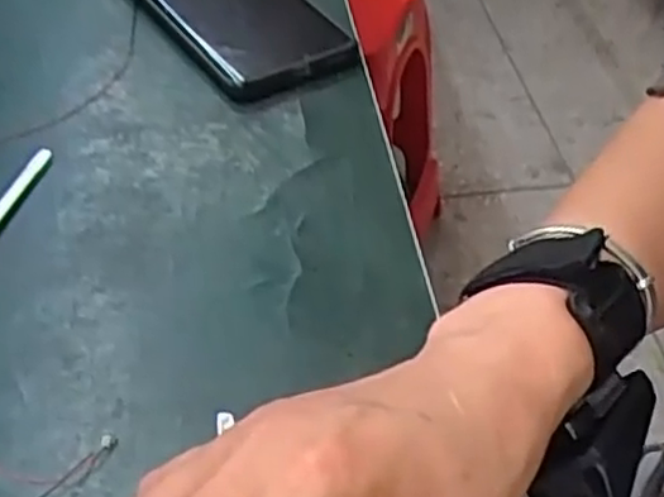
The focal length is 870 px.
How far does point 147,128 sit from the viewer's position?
1.377 feet

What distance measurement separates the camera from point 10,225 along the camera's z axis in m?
0.37

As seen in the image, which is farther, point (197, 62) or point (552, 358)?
point (197, 62)

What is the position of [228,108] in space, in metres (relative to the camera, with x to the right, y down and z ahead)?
(-0.050, -0.068, 0.428)

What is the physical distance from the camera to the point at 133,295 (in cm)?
34.4

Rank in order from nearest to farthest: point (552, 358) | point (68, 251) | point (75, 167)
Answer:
point (552, 358) → point (68, 251) → point (75, 167)

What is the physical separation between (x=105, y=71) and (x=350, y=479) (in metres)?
0.31

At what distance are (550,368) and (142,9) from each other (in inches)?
13.27

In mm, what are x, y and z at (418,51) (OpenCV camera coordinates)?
(119, -272, 1212)

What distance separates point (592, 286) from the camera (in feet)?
0.92

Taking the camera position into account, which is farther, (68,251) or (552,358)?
(68,251)

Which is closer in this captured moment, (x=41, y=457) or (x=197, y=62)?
(x=41, y=457)

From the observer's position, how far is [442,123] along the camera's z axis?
1600mm

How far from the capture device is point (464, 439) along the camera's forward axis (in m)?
0.23

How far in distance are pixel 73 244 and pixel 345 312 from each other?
0.12m

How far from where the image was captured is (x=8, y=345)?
0.32 meters

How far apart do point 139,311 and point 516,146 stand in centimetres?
131.6

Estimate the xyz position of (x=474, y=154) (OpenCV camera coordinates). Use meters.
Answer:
(0.252, -0.164, 1.527)

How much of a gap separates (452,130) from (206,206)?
1.26m

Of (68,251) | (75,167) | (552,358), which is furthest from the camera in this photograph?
(75,167)

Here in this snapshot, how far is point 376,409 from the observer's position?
0.23 meters

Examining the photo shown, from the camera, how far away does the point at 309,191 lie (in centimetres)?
38.4

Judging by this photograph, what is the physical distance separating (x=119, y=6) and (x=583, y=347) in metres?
0.34
